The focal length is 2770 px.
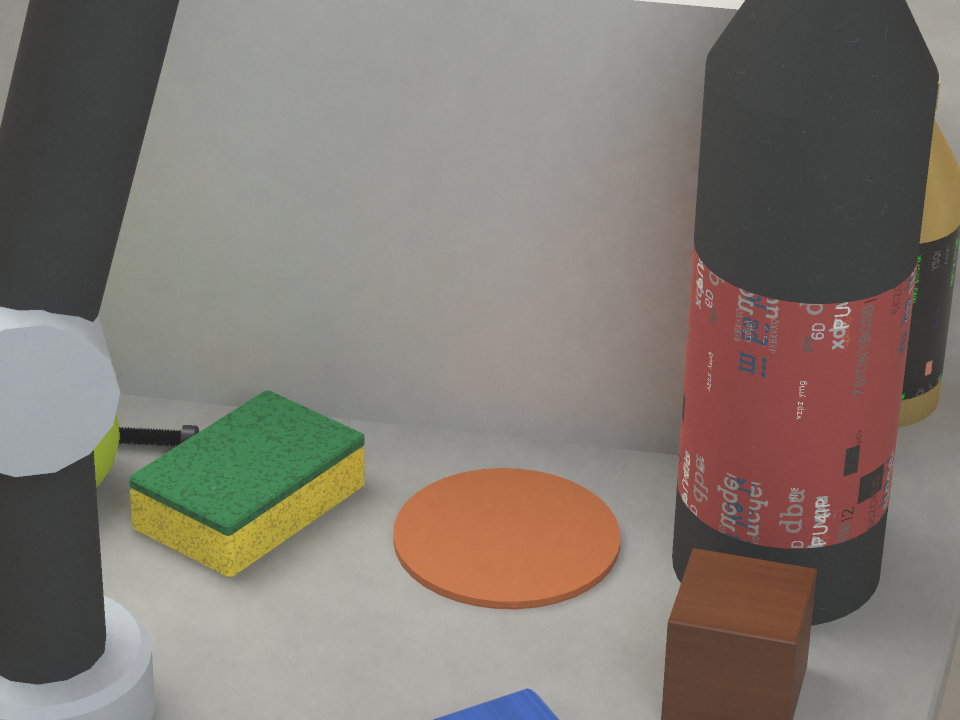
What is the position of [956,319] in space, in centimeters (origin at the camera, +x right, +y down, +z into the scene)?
(23.1, -2.0, 134.2)

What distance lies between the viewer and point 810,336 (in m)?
1.059

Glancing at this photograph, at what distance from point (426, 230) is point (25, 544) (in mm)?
270

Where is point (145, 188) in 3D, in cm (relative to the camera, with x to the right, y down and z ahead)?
(-14.7, -7.5, 121.2)

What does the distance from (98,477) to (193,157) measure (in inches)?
5.69

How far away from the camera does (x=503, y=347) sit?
1224 millimetres

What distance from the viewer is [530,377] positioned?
1230 mm

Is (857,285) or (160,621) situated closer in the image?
(857,285)

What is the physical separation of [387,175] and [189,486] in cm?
15.8

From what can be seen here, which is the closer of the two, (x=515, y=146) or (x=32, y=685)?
(x=32, y=685)

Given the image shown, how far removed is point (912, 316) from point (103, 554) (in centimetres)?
37.1

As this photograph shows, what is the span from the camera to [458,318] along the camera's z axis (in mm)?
1220

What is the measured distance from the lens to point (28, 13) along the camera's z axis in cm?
92.2

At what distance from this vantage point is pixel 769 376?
107.2 centimetres

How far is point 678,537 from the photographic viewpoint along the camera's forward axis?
3.781ft

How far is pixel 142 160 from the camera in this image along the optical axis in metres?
1.204

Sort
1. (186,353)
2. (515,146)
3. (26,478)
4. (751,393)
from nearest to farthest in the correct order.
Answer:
(26,478) < (751,393) < (515,146) < (186,353)

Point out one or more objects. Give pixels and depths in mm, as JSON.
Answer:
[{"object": "coaster", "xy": [506, 538], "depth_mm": 1176}, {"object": "bolt", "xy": [156, 436], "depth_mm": 1229}]
